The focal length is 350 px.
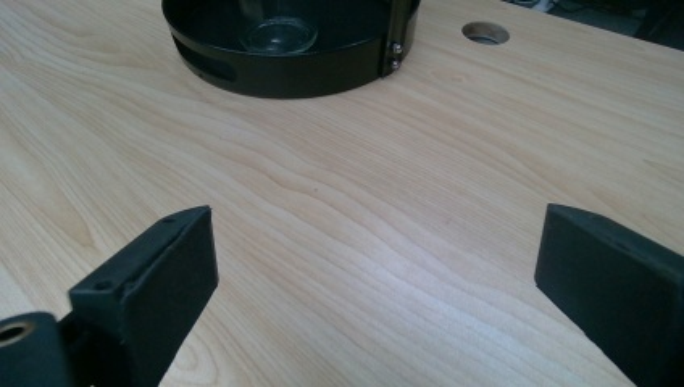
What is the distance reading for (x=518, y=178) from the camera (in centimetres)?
25.0

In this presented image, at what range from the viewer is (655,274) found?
0.06 meters

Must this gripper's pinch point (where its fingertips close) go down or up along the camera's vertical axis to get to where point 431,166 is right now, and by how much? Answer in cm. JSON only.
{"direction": "up", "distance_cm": 2.6}

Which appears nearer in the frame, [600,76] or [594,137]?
[594,137]

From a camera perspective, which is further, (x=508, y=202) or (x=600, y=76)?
(x=600, y=76)

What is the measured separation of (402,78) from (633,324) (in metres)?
0.29

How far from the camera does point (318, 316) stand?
189 mm

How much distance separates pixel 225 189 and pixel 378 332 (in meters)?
0.14

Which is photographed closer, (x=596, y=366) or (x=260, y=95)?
(x=596, y=366)

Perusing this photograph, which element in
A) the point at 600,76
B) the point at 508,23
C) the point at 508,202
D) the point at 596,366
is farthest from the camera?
the point at 508,23

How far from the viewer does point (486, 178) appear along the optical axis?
250 mm

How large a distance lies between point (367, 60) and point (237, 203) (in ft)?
0.53

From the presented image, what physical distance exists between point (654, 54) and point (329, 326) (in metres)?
0.42

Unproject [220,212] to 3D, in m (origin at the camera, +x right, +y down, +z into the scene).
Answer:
(-0.080, 0.012, 0.230)

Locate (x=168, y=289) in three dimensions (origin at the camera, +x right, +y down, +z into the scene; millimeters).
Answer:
(-34, 19, 68)

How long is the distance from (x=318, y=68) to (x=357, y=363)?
8.54 inches

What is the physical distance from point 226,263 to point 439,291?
125 millimetres

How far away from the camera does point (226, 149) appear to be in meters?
0.27

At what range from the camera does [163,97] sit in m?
0.30

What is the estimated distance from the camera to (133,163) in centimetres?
25.7

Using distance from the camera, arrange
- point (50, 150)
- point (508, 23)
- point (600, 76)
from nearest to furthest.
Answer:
1. point (50, 150)
2. point (600, 76)
3. point (508, 23)

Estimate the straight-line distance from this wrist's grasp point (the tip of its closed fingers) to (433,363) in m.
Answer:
0.11

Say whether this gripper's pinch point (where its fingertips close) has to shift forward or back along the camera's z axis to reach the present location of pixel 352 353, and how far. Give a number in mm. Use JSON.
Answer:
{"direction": "forward", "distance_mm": 65}

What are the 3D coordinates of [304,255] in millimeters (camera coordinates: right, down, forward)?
(-22, 38, 211)

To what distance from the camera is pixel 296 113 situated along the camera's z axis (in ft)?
0.96

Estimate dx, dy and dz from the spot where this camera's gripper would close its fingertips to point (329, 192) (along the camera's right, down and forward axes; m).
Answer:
(-0.017, -0.007, 0.128)

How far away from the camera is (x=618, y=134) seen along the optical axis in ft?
0.92
